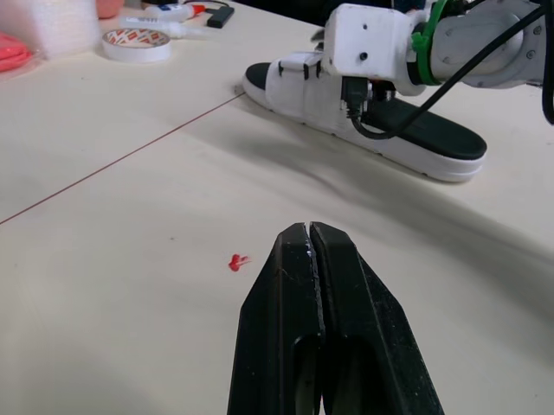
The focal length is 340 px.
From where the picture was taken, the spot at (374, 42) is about 24.8 cm away.
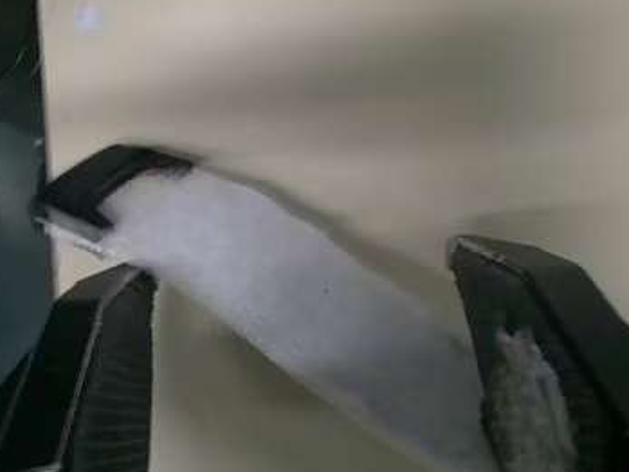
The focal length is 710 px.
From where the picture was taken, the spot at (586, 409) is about 6.8 cm away.
